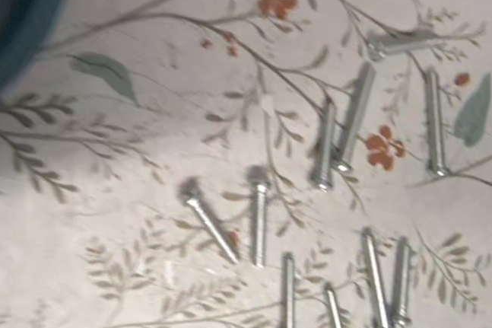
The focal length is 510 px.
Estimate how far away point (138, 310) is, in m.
0.191
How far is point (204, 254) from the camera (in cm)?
19.6
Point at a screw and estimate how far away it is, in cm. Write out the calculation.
Location: (187, 192)
Edges: (185, 186), (232, 264)
Size in pixels = sqrt((232 - 185)^2 + (264 - 186)^2) = 91 px
Real size ≈ 3.4 cm
Depth = focal length * real size / size in pixels = 510 * 3.4 / 91 = 19.1 cm
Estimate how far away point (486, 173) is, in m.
0.232
